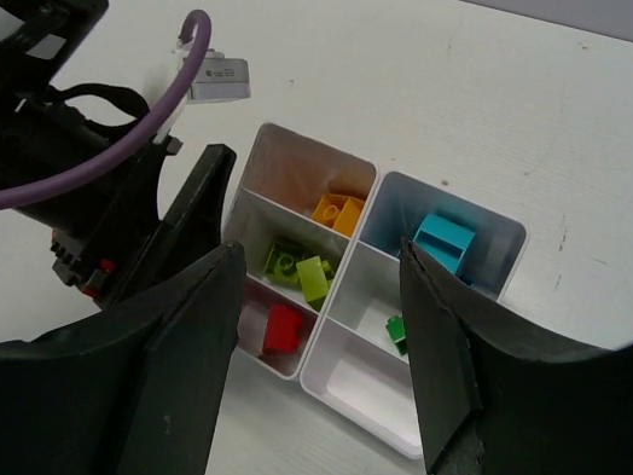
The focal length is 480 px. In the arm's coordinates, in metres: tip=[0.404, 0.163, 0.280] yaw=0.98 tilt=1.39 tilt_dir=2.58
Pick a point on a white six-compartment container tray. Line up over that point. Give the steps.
White six-compartment container tray: pixel (347, 363)
Where the gripper would land: (391, 374)
Offset right in the image ≈ -0.036 m
Offset up in the image ≈ 0.010 m
Image right, in the arm's axes = (cos(yaw), sin(yaw)) = (cos(0.98), sin(0.98)) = (0.557, 0.830)
Image up, in the arm's axes = (-sin(yaw), cos(yaw)) = (-0.830, 0.557)
Move = offset right · image right + offset up · image up = -0.036 · (0.557, 0.830) + 0.010 · (-0.830, 0.557) = (-0.028, -0.024) m
New position = tip + move = (0.404, 0.163) + (-0.028, -0.024) = (0.376, 0.139) m
Distance to move = √((-0.028)² + (-0.024)²) = 0.037 m
Lined up to begin with (within 0.02 m)? 0.037 ≥ 0.02, so no
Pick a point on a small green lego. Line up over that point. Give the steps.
Small green lego: pixel (393, 323)
Where the gripper would land: (391, 374)
Offset right in the image ≈ 0.005 m
Offset up in the image ≈ 0.031 m
Image right, in the arm's axes = (cos(yaw), sin(yaw)) = (cos(0.98), sin(0.98)) = (0.557, 0.830)
Image up, in the arm's axes = (-sin(yaw), cos(yaw)) = (-0.830, 0.557)
Move = offset right · image right + offset up · image up = 0.005 · (0.557, 0.830) + 0.031 · (-0.830, 0.557) = (-0.023, 0.021) m
New position = tip + move = (0.404, 0.163) + (-0.023, 0.021) = (0.381, 0.184) m
Distance to move = √((-0.023)² + 0.021²) = 0.031 m
Lined up to begin with (within 0.02 m)? 0.031 ≥ 0.02, so no
